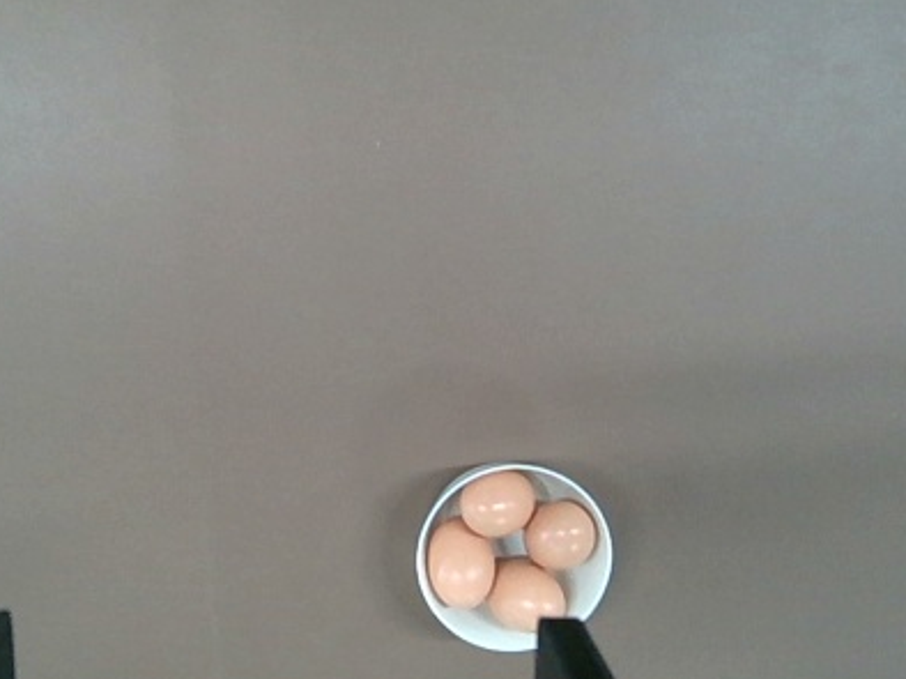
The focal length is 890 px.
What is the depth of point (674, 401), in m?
0.57
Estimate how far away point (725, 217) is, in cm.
55.3
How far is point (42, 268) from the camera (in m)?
0.56
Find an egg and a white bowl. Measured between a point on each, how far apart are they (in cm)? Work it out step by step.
Egg: pixel (461, 560), depth: about 53.6 cm
White bowl: pixel (582, 583), depth: about 54.6 cm
Gap across the image: about 7.8 cm
Depth gap = 54.6 - 53.6 = 1.0 cm
Total distance = sqrt(gap across the image^2 + depth gap^2) = sqrt(7.8^2 + 1.0^2) = 7.9 cm
